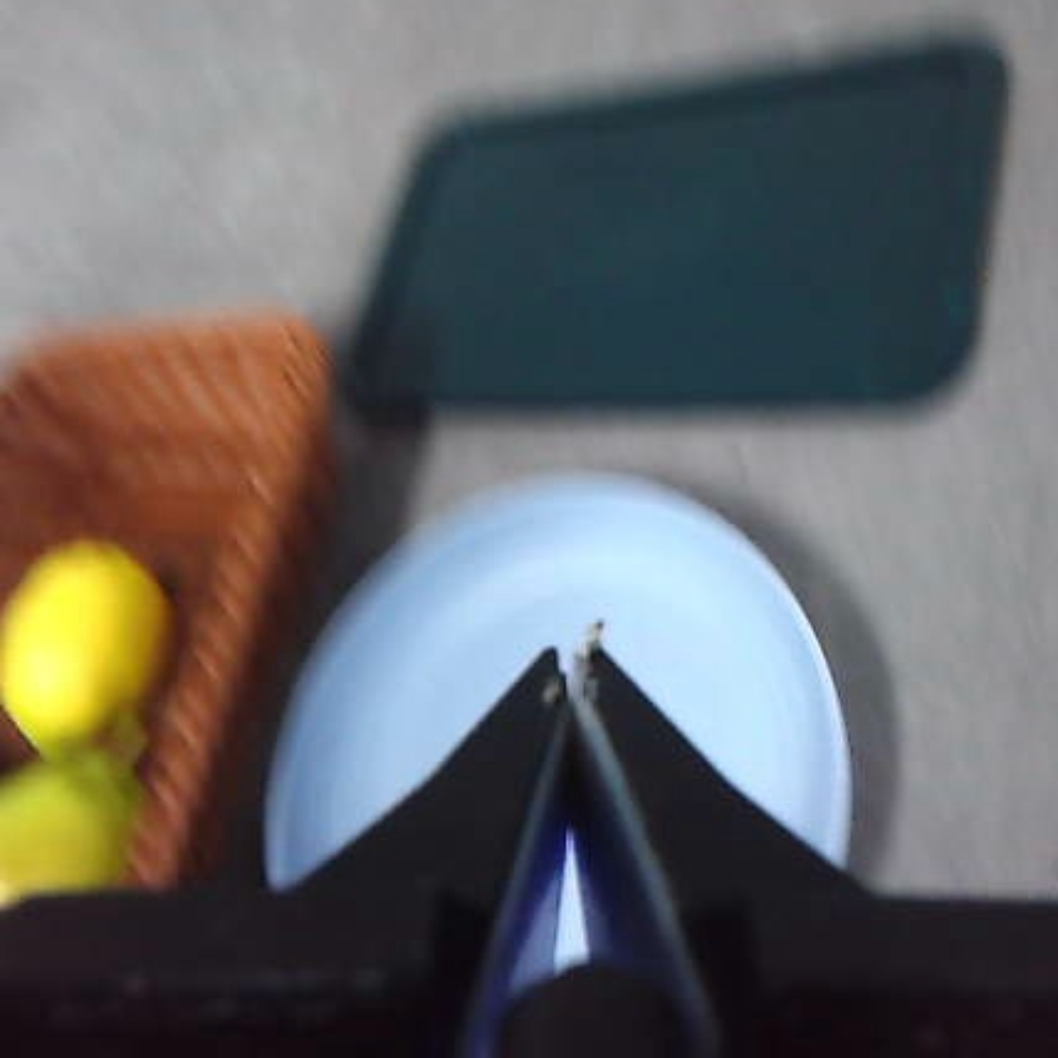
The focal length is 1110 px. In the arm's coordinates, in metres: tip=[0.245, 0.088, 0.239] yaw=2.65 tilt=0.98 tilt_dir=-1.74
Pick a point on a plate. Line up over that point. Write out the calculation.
Plate: pixel (507, 641)
Spot straight below the gripper: (931, 971)
Gap right in the image ≈ -0.131 m
Gap up in the image ≈ 0.111 m
Image right, in the arm's axes = (cos(yaw), sin(yaw)) = (cos(2.65), sin(2.65)) = (-0.882, 0.472)
Image up, in the arm's axes = (-sin(yaw), cos(yaw)) = (-0.472, -0.882)
Move = gap right × image right + gap up × image up = -0.131 × (-0.882, 0.472) + 0.111 × (-0.472, -0.882) = (0.063, -0.160) m
Goal = tip + move = (0.245, 0.088) + (0.063, -0.160) = (0.308, -0.072) m
Distance to move = √(0.063² + (-0.160)²) = 0.172 m
Lined up to begin with (within 0.02 m)? 0.172 ≥ 0.02, so no
